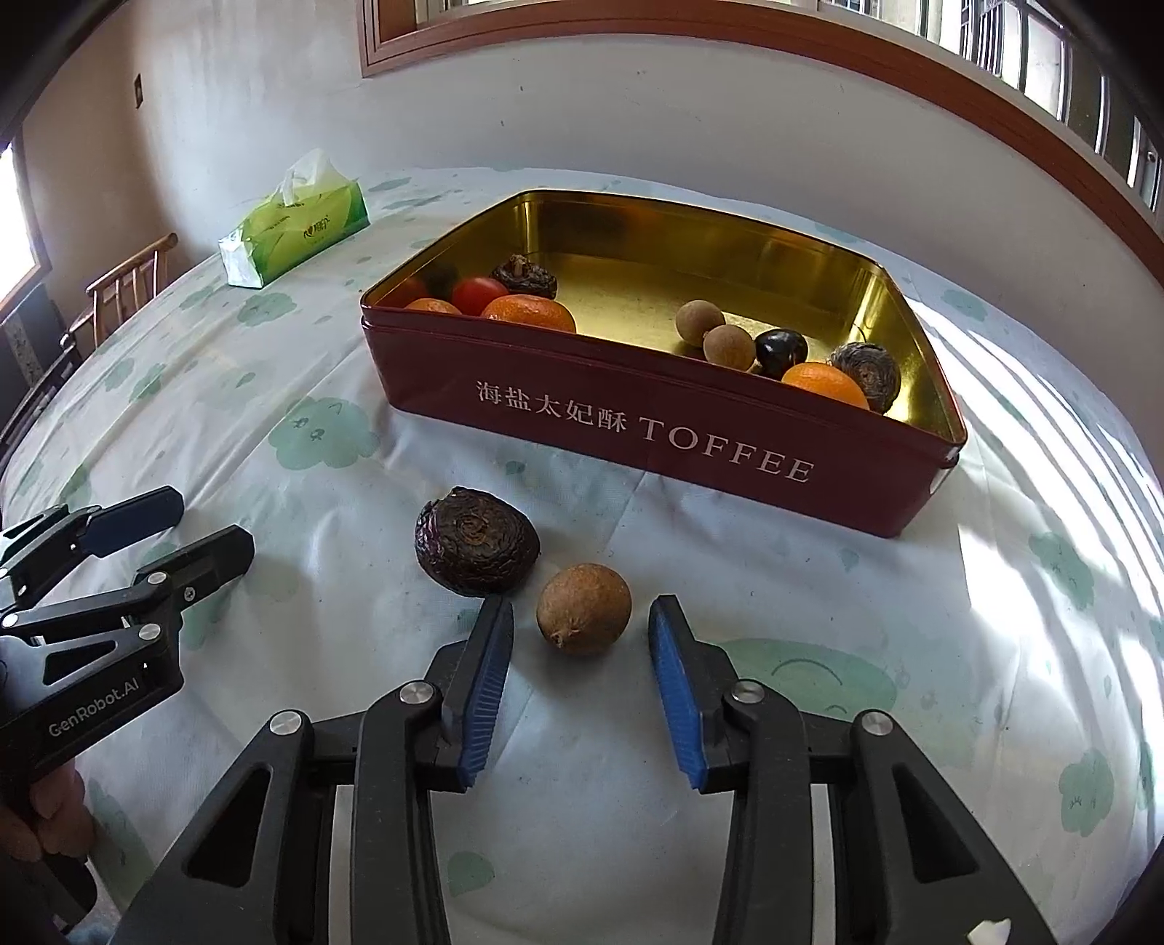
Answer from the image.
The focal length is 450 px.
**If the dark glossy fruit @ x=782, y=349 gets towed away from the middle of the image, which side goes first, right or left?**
Right

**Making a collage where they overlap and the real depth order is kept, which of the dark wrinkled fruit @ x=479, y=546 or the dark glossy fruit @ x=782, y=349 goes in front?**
The dark wrinkled fruit

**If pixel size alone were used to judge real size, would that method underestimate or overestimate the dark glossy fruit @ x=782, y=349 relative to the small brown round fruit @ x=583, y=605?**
Underestimate

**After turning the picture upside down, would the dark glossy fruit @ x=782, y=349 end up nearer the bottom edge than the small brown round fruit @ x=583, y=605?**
Yes

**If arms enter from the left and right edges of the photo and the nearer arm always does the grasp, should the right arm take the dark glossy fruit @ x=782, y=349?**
Yes

